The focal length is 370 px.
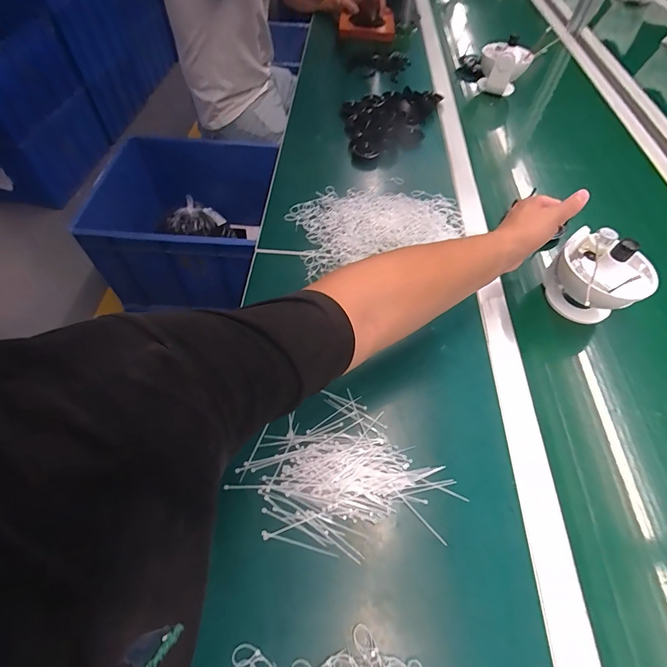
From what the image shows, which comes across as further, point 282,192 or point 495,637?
point 282,192

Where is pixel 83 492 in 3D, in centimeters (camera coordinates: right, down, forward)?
(-10.9, 6.9, 16.0)

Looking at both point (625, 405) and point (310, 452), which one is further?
point (625, 405)

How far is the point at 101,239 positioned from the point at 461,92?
3.304 ft

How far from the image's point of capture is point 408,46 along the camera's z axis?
3.561 feet

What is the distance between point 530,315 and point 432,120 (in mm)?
538

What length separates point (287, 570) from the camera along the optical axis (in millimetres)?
357

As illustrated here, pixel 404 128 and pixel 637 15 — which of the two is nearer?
pixel 404 128

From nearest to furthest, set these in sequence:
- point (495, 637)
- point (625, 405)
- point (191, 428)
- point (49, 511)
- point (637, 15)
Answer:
point (49, 511), point (191, 428), point (495, 637), point (625, 405), point (637, 15)

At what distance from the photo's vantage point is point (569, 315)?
1.806 ft

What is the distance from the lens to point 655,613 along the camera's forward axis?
34.7 cm

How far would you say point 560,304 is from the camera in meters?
0.56

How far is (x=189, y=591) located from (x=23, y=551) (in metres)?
0.12

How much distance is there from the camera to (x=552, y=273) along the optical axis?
0.57 metres

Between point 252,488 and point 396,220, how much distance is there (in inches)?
18.18

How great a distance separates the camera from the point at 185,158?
1.10 meters

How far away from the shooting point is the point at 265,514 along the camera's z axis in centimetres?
38.1

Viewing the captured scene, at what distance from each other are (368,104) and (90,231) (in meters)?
0.70

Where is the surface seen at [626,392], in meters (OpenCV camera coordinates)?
(0.384, 0.078, 0.483)

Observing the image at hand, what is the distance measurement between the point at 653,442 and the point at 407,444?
0.30 metres

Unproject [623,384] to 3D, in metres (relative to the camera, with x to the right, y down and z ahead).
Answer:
(0.385, 0.068, 0.489)

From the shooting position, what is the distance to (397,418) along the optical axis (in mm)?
449

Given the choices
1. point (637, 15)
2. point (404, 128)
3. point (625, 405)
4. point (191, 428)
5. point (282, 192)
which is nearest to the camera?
point (191, 428)
